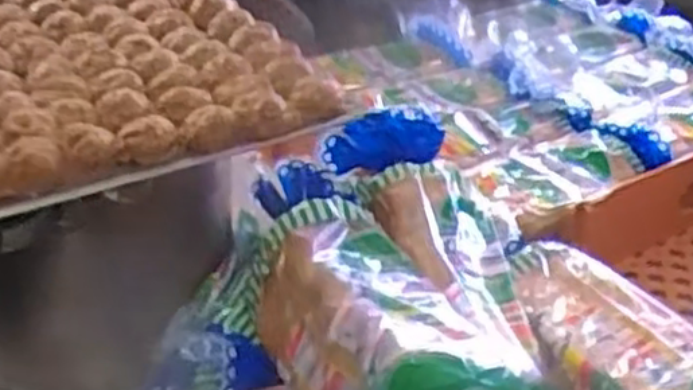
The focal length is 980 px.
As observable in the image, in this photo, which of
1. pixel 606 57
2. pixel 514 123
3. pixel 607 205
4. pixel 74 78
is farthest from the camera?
pixel 606 57

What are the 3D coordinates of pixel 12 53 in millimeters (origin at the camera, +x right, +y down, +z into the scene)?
(-300, -128, 877)

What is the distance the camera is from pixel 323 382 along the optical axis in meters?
0.786

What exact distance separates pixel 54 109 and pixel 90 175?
91mm

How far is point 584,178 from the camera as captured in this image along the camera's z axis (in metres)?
1.118

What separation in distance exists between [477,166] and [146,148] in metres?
0.473

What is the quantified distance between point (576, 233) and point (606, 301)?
163 mm

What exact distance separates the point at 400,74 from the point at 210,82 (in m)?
0.515

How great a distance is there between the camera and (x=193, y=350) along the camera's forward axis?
847 millimetres

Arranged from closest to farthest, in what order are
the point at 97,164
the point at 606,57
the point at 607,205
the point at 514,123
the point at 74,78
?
the point at 97,164 → the point at 74,78 → the point at 607,205 → the point at 514,123 → the point at 606,57

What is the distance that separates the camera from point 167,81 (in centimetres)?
82.3

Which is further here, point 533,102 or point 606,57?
point 606,57

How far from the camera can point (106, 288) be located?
86.0cm

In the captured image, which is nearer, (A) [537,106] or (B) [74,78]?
(B) [74,78]

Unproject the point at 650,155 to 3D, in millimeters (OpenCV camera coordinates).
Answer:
(362, -47, 1158)

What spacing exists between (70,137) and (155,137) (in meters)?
0.063

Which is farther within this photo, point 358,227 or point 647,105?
point 647,105

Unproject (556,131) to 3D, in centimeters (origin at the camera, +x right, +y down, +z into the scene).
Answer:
(25.7, -7.8, 119.2)

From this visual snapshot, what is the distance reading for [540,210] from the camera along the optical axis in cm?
104.7

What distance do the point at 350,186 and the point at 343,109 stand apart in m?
0.197

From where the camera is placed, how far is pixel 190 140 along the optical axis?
2.479 ft

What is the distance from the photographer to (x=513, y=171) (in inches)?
43.89

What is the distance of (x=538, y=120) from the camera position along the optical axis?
1209 mm
